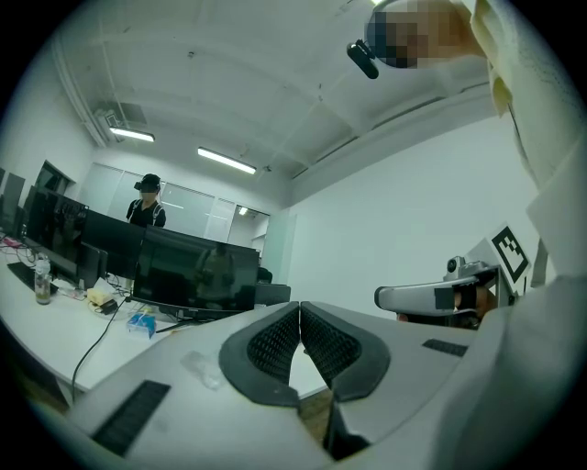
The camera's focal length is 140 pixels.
### Between the spot at <269, 188> and the spot at <213, 225>, how far is it?
[A] 0.84 m
[B] 0.21 m
[C] 1.66 m
[D] 0.42 m
[C]

### Which one is more distant from the lens: the spot at <227, 196> or the spot at <318, 224>?
[A] the spot at <227, 196>
[B] the spot at <318, 224>
[A]

### What's the z-distance of the spot at <213, 225> from the camera?
[A] 3.87 m
[B] 1.38 m
[C] 1.94 m
[D] 2.74 m
[D]

### Which one is less deep in the scene, the spot at <269, 188> or the spot at <259, 144>?
[A] the spot at <269, 188>
[B] the spot at <259, 144>
[B]

